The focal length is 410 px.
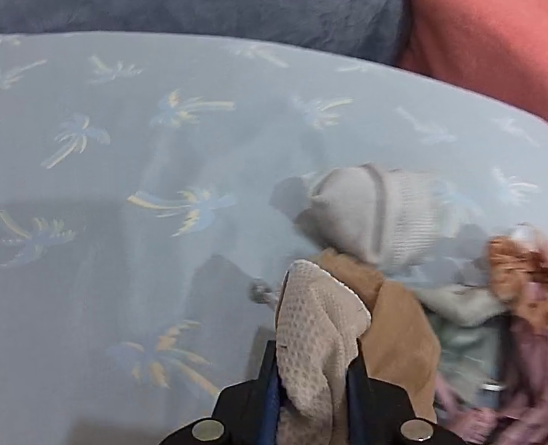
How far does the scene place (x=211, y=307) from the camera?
0.608ft

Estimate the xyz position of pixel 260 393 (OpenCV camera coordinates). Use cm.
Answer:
(-0.4, 4.0, 9.0)

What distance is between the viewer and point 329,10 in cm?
53.2

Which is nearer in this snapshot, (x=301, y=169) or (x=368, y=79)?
(x=301, y=169)

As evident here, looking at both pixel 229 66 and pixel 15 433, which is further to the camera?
pixel 229 66

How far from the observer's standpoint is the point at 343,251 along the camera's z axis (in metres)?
0.199

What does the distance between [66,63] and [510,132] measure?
1.313 feet

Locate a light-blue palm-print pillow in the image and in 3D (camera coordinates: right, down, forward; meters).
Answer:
(41, 213), at (-0.129, -0.007, 0.201)

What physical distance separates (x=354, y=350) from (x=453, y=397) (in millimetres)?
89

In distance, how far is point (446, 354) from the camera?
176 millimetres

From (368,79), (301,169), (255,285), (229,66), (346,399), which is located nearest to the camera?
(346,399)

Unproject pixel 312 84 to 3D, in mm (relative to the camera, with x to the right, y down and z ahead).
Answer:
(28, -109, 309)

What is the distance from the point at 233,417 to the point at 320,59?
321 mm

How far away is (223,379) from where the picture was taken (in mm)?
165

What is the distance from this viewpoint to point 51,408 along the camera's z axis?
5.63 inches

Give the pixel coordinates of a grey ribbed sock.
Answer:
(374, 213)

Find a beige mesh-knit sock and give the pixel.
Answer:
[318, 339]

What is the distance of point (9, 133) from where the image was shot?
23.4cm

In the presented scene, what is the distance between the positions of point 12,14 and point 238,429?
0.463 metres

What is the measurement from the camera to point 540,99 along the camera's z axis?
1.397 feet
